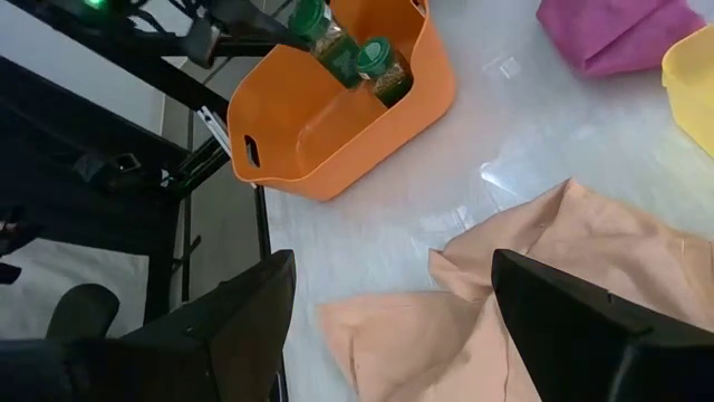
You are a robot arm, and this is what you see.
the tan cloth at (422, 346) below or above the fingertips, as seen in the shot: Below.
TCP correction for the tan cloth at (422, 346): 1.8 inches right, then 7.5 inches down.
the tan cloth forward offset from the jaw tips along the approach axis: 7.0 inches.
